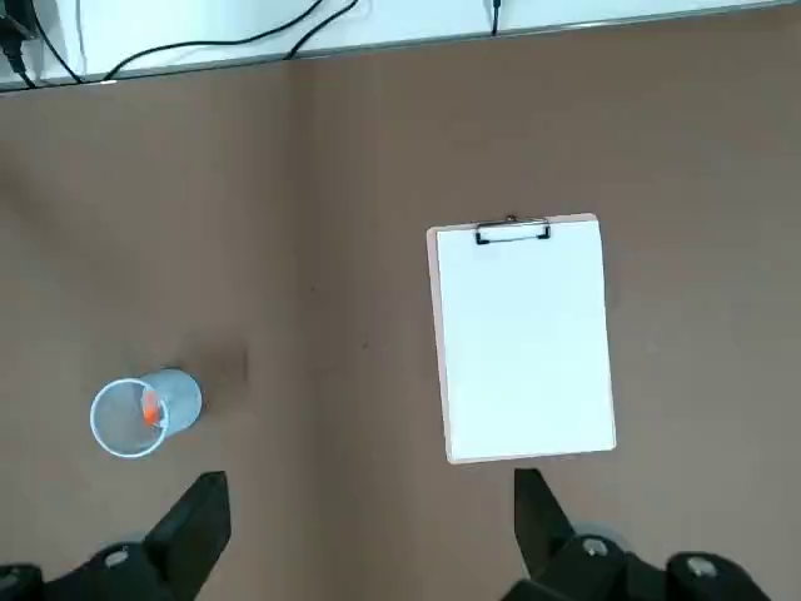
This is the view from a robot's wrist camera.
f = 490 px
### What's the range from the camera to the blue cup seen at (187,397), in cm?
About 60.2 cm.

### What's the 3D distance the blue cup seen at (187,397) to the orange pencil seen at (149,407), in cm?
About 4.3 cm.

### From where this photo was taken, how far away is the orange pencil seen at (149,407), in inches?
About 23.1 in.

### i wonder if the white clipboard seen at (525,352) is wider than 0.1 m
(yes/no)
Yes.

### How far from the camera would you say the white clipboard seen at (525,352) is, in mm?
About 631 mm.

